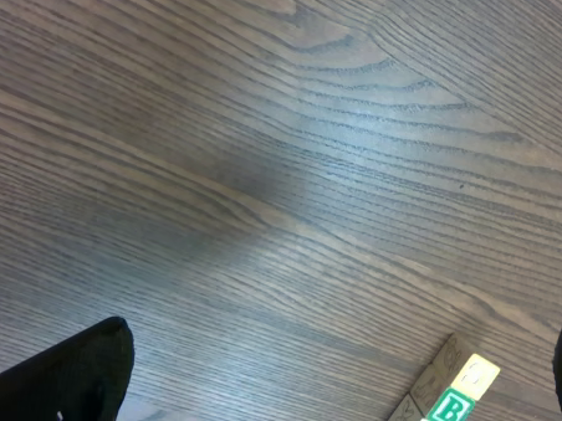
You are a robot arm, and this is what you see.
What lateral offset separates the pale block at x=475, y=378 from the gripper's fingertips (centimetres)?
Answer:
10.2 cm to the right, more or less.
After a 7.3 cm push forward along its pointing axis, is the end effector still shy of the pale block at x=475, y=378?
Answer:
yes
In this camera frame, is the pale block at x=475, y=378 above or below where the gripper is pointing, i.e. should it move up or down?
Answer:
Shift down.
